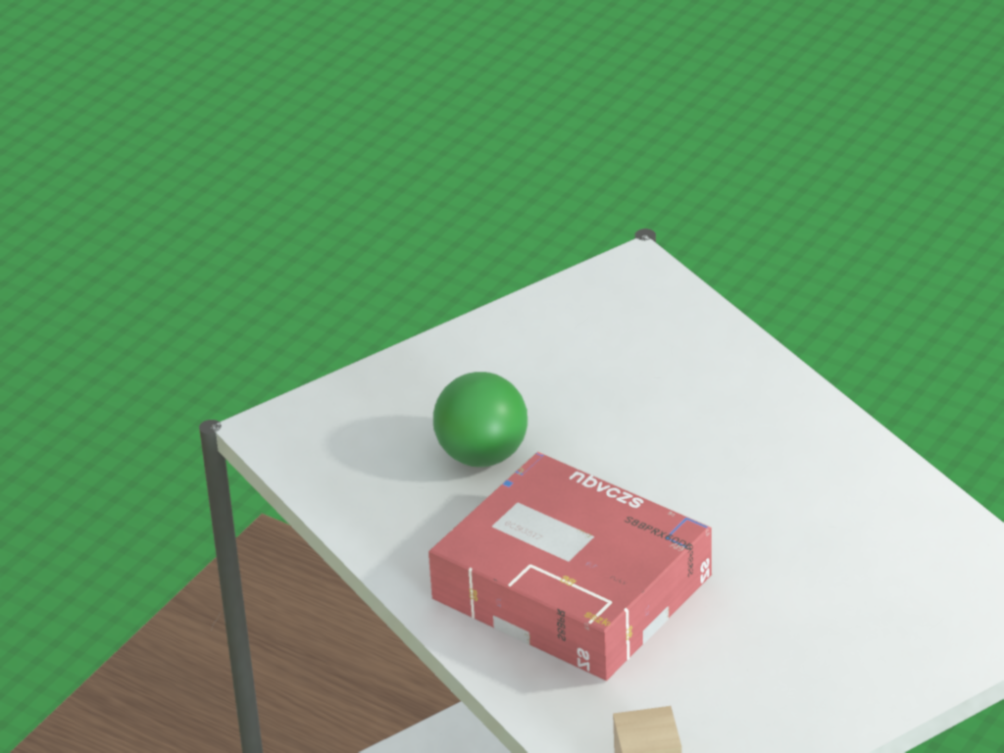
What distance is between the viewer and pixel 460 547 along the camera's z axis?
130.7 centimetres

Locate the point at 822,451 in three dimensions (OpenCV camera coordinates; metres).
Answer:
(0.134, 0.031, 1.384)

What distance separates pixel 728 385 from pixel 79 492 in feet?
6.349

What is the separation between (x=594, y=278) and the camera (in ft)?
4.872

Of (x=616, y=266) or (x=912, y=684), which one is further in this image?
(x=616, y=266)

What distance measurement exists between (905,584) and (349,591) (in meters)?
0.754

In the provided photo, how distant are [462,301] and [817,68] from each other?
583 millimetres

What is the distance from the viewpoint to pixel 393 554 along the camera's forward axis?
1.346 meters

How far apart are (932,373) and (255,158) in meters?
0.834

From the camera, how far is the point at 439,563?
1.306m

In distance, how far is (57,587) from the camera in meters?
3.174

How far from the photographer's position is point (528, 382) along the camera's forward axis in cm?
142.9

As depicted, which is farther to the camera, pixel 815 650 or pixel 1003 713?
pixel 1003 713

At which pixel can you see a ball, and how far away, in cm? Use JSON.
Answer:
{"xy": [479, 419], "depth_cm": 136.0}

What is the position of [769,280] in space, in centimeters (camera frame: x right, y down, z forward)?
(28.2, -10.1, 350.3)

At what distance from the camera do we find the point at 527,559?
1.299 metres

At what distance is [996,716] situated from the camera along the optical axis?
2981 mm

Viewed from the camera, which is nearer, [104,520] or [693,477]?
[693,477]
